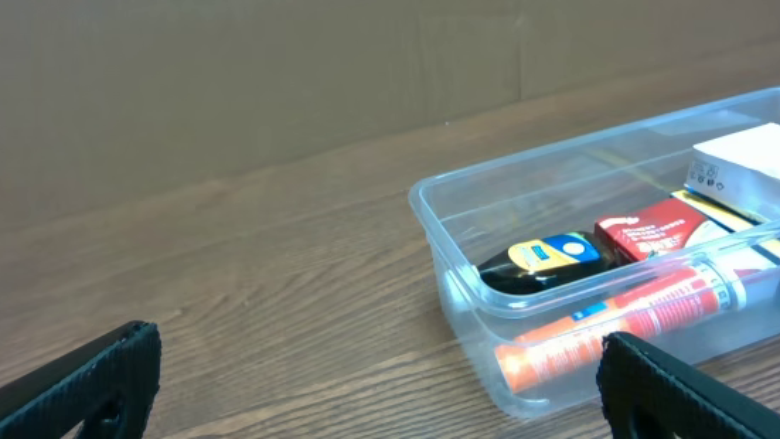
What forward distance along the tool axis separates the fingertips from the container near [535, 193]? 225 mm.
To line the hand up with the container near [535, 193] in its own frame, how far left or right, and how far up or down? Right by 114 mm, down by 78 mm.
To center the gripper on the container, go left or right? Right.
